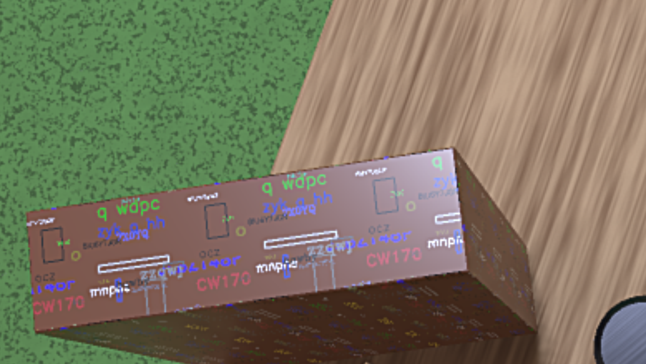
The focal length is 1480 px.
how far between the box at column 286, row 266 and the spot at pixel column 616, row 344
(in m)
Answer:
0.203 m.
How far away from the viewer does the spot at pixel column 616, row 344 sit? (in m)
Answer:
0.735 m.
Which object has the greater depth, the spot at pixel column 326, row 361 or the box at column 286, row 266?
Answer:
The spot at pixel column 326, row 361.
If I'm looking through this camera, how far away is the spot at pixel column 376, row 162? (in m)
Answer:
0.622 m.
The spot at pixel column 422, row 163 and the spot at pixel column 430, row 221: distance? (in m)
Answer:
0.025 m.
How far does the spot at pixel column 185, row 334 lie from the point of view of this shot? (in m)
Answer:
0.705 m.
what is distance of the spot at pixel column 575, row 313 to the camera
(in m)
Answer:
0.876 m.
How far away does the spot at pixel column 430, row 221 sit from the point where this was shot? (in m)
Answer:
0.612 m.
